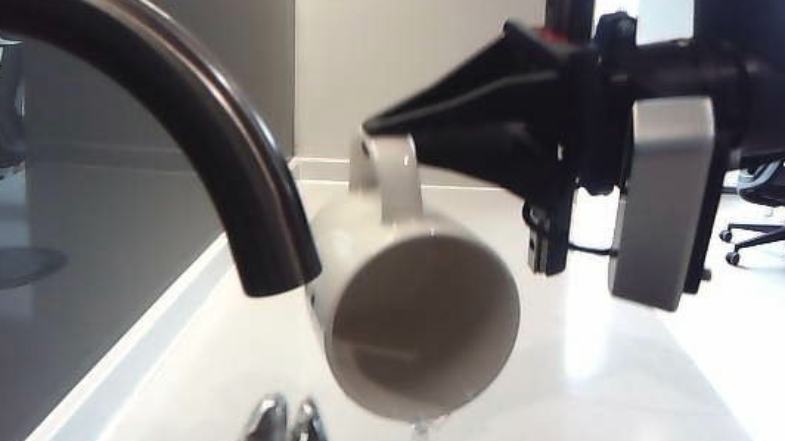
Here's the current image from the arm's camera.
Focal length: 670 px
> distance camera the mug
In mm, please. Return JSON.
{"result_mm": 317}
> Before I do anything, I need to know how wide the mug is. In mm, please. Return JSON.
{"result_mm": 81}
